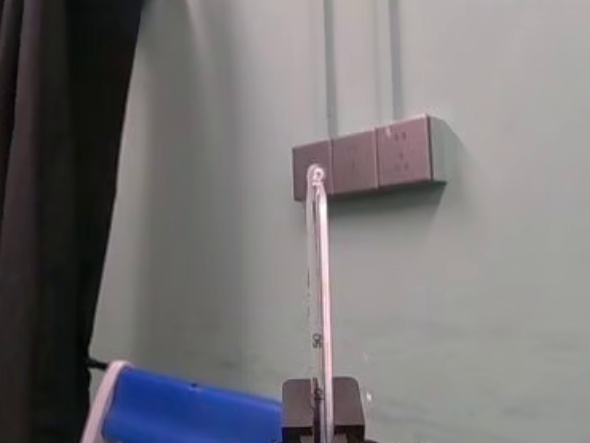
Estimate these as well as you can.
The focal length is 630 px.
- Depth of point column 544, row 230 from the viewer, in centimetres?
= 73.5
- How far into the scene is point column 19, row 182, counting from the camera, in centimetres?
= 100.4
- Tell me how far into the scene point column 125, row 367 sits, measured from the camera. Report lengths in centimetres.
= 66.9
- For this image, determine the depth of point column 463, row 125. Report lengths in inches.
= 32.2
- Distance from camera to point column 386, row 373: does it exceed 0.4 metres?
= yes
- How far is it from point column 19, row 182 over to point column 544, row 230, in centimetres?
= 78.6
